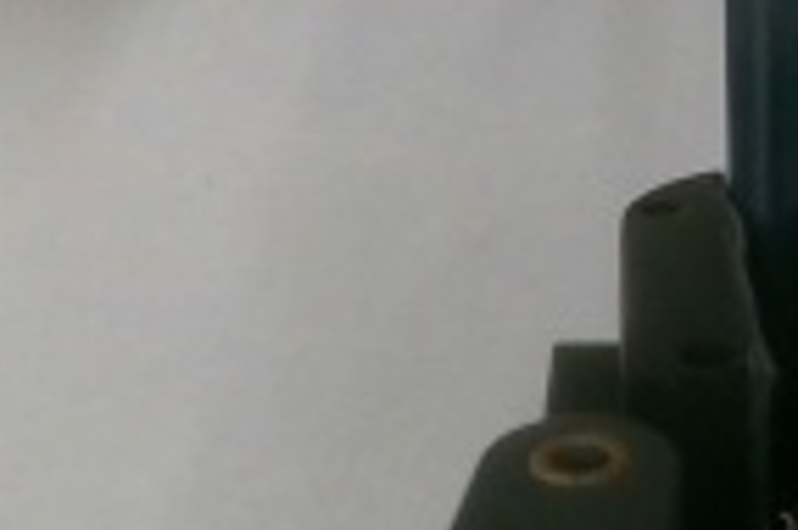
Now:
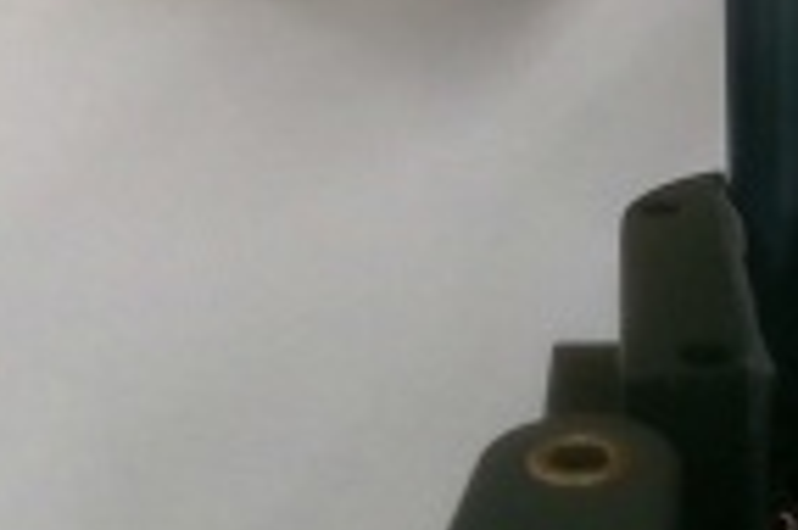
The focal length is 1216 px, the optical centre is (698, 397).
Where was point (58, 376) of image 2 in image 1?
out of view
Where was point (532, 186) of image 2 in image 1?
[241, 97]
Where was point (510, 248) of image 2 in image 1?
[233, 183]
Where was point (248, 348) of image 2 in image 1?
out of view
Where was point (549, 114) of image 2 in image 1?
out of view
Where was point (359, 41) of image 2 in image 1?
out of view
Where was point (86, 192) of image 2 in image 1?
out of view
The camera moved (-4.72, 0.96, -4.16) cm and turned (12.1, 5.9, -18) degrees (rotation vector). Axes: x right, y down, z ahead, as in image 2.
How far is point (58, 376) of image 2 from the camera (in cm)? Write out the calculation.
Same point in image 1: out of view, so can't triangulate
Estimated depth ≈ 21.1 cm
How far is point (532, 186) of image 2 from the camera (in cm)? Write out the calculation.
Same point in image 1: (241, 97)
Lens distortion: small
Without the rotation = (241, 97) rotated by (-12.1, -5.9, 18) degrees = (193, 205)
Shift in x = 193 - 532 = -339 px
Pixels from centre = 193 - 698 = -505 px
Depth = (focal length · move right - pixels from centre · move ahead) / shift = (1216 · (-4.72) - (-505) · (-4.16)) / (-339) = (-5739.52 - 2100.8) / (-339) = -7840.32 / (-339) = 23.1 cm
